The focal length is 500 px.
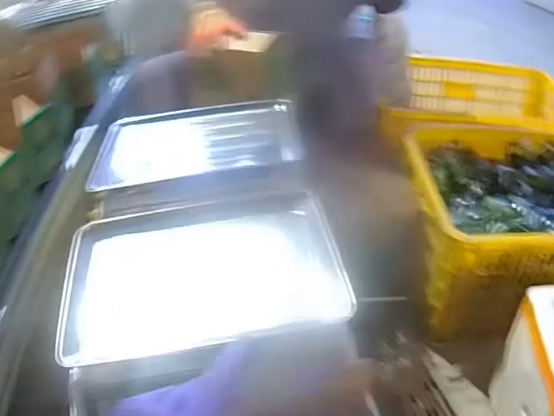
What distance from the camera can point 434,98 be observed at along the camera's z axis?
4.958ft

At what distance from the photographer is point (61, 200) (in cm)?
88.5

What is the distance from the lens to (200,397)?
0.24m

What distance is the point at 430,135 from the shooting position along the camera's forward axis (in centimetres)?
98.8

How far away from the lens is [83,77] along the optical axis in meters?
1.04

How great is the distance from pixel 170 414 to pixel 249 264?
0.37 metres

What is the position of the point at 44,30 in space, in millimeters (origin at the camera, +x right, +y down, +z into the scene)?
(-548, -427, 1032)

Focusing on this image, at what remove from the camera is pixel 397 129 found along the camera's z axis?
111.2cm

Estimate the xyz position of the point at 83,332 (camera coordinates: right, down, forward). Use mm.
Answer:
(-221, 130, 522)

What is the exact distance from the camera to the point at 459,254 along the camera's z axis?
0.81 m

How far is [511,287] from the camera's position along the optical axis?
86.4 centimetres

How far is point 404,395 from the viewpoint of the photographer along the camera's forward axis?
0.65 meters

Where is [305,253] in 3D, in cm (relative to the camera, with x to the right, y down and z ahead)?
(3.5, 5.5, 60.5)
